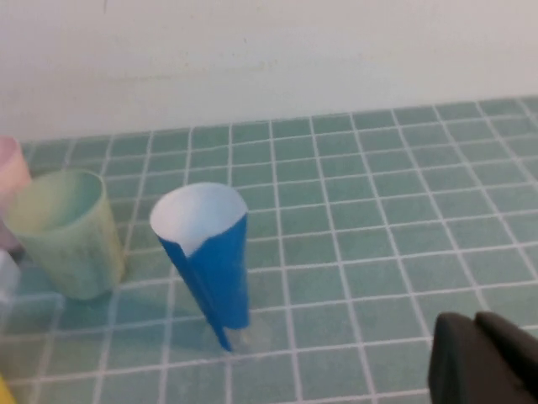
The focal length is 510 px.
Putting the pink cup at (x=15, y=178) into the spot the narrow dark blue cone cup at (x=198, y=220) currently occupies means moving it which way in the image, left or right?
right
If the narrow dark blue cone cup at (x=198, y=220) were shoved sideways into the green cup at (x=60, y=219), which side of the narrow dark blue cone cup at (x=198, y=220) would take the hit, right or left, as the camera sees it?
left
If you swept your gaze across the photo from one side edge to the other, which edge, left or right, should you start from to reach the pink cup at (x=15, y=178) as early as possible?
left
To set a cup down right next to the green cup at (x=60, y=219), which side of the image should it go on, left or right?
left
